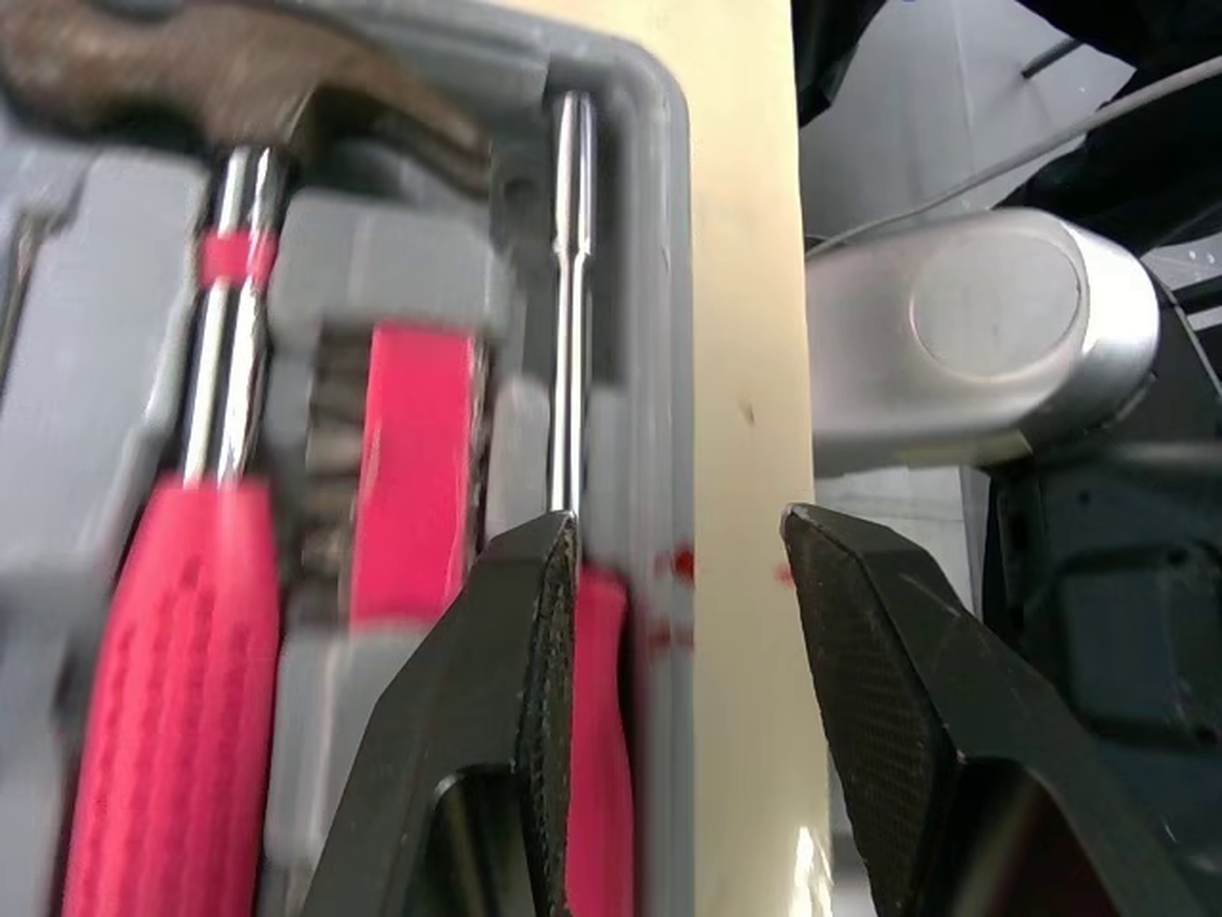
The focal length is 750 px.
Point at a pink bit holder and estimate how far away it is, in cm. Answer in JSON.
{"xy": [411, 459], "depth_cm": 11.3}
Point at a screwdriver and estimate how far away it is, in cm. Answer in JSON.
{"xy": [569, 308], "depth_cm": 12.9}
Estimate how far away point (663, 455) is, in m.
0.126
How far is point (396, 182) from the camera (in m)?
0.129
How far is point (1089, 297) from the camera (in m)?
0.247
